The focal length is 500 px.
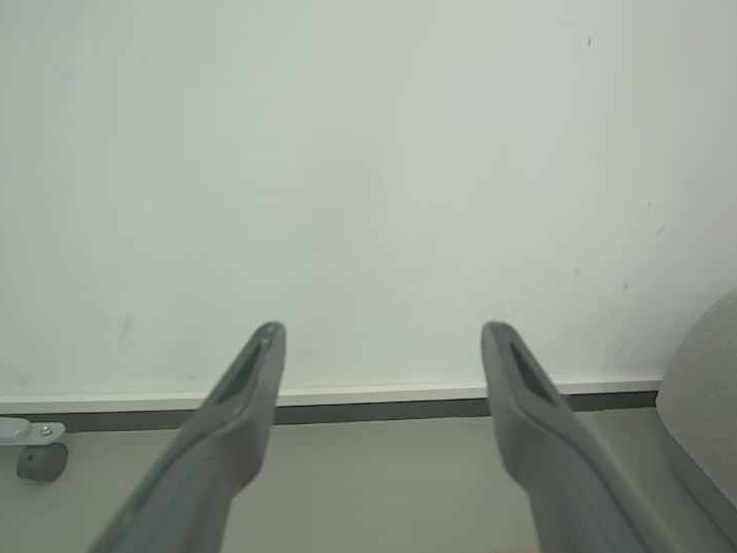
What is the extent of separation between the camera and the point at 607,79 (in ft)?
2.113

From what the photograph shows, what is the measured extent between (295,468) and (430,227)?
400mm

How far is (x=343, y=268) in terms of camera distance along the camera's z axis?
27.71 inches

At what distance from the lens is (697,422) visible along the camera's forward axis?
0.624m

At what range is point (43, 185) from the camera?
24.41 inches

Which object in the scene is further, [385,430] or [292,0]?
[385,430]

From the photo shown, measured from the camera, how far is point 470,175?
0.673 metres

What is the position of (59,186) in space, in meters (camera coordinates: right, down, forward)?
(-0.381, -0.110, 0.622)

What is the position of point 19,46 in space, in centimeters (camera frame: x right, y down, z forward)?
(-38.4, -25.3, 56.1)

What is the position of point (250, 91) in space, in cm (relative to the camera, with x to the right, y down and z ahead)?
(-13.9, -21.6, 60.7)

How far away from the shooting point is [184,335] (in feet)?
2.354

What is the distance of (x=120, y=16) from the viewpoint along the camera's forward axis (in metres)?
0.562

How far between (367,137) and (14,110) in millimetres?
411

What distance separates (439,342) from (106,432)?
53.8 centimetres

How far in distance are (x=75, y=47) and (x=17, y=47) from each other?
6.2cm

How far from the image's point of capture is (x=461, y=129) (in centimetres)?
64.9

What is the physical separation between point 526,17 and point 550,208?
0.242 meters

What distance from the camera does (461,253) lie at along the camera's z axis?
71.5cm

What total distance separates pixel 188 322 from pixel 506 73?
53.7cm
